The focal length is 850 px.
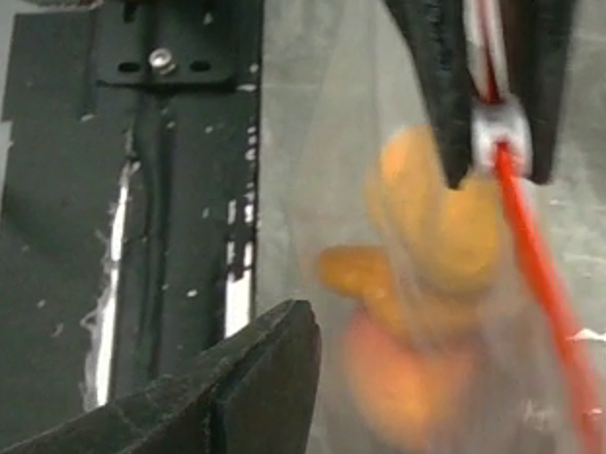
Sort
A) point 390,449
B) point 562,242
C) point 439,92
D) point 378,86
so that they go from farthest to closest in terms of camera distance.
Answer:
point 378,86
point 562,242
point 390,449
point 439,92

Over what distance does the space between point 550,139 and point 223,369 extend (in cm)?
7.3

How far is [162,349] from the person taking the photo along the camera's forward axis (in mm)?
406

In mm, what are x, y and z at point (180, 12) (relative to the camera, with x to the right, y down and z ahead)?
(-62, -113, 469)

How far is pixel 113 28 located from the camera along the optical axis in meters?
0.47

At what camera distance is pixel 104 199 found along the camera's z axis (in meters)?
0.43

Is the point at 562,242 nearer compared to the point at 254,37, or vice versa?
the point at 562,242

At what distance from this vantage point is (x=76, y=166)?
442 mm

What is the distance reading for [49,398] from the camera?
1.309ft

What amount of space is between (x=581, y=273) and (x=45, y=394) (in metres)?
0.25

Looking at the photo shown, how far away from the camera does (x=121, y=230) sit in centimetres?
42.7

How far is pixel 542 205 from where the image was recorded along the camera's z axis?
41.7 centimetres

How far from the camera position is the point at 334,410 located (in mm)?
388

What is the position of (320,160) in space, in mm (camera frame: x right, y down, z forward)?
(11, -34, 438)

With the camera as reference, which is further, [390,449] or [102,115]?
[102,115]

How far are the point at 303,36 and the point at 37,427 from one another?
0.757 feet

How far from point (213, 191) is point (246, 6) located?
109mm
